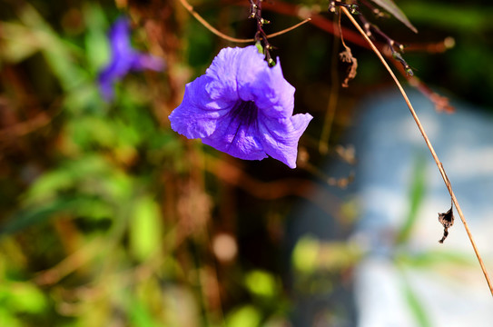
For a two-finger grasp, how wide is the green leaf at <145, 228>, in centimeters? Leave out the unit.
2

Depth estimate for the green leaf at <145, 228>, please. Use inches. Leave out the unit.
17

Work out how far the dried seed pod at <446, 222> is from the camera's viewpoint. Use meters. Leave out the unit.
0.22

